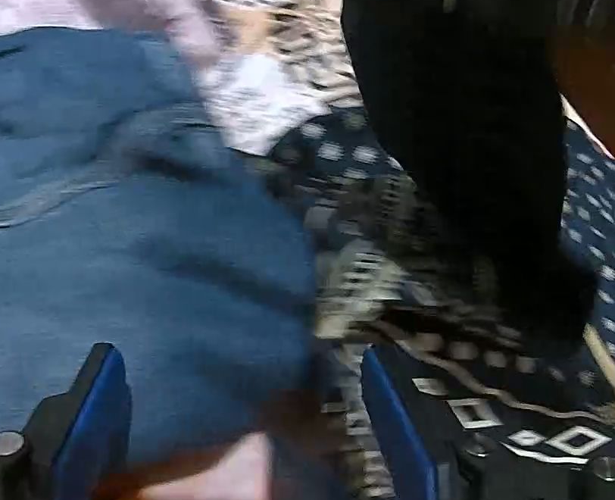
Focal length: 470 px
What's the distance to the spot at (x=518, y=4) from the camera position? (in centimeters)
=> 10.3 cm
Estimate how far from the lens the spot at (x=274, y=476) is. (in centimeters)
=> 21.9 cm
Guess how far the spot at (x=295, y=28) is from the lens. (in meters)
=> 0.423 m
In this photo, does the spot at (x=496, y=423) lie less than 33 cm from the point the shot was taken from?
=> yes
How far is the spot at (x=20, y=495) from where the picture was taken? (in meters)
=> 0.057 m
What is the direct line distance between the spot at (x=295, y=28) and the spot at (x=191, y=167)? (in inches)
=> 11.7 in
